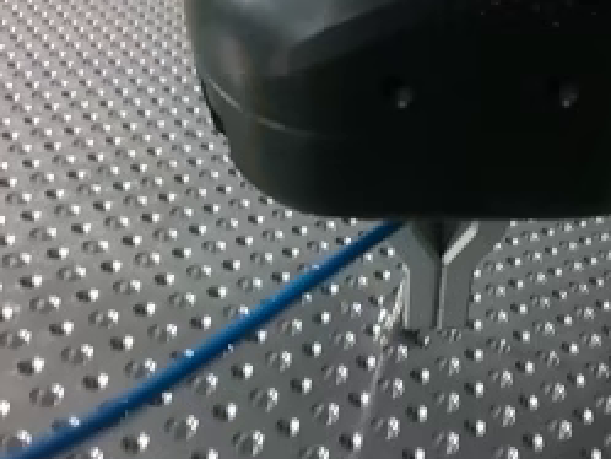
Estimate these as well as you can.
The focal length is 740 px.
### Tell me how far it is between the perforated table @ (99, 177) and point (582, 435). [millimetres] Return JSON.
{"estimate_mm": 229}

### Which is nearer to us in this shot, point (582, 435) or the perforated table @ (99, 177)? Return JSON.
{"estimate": "point (582, 435)"}

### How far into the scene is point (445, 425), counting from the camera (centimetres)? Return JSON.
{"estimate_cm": 24.0}

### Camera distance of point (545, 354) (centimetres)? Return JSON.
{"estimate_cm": 28.5}

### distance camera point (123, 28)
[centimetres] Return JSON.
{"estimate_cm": 52.2}

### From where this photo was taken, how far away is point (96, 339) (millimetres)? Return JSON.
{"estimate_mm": 250}

